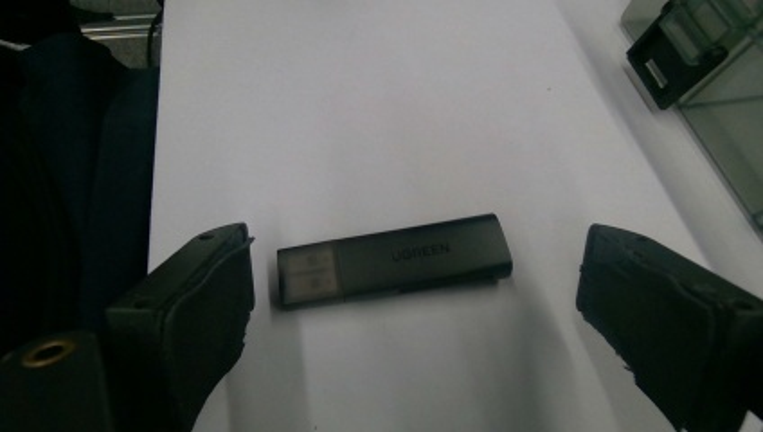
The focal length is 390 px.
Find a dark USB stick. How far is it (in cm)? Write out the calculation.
Pixel: (393, 260)
Endpoints: (277, 279), (506, 244)
Apparent size = sqrt((506 - 277)^2 + (279 - 244)^2) = 232 px
Real size ≈ 6.2 cm
Distance from the camera = focal length * real size / apparent size = 390 * 6.2 / 232 = 10.4 cm
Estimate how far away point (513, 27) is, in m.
0.16
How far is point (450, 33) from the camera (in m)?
0.15
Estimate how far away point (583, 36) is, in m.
0.16
